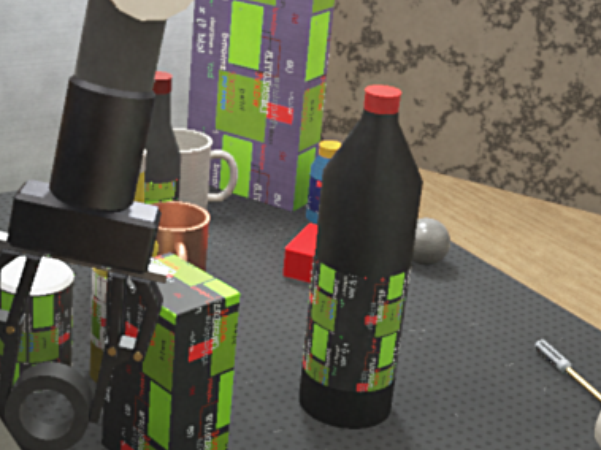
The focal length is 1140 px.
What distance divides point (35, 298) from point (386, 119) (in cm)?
35.0

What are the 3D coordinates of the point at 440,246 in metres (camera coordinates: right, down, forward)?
(0.165, 0.025, 1.365)

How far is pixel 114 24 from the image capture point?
22.97 inches

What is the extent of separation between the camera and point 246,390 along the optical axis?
43.23 inches

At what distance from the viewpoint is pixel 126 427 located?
95.7cm

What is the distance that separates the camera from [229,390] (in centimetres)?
94.7

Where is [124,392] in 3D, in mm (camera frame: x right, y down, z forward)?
(-147, 140, 946)

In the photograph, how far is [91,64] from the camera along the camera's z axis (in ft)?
1.94

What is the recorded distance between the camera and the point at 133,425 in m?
0.95

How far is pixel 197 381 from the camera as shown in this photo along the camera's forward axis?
914mm

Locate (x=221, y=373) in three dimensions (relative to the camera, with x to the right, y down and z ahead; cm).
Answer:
(-6.5, 12.1, 93.2)

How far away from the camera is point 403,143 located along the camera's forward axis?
0.98 meters

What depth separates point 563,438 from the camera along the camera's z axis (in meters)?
1.08
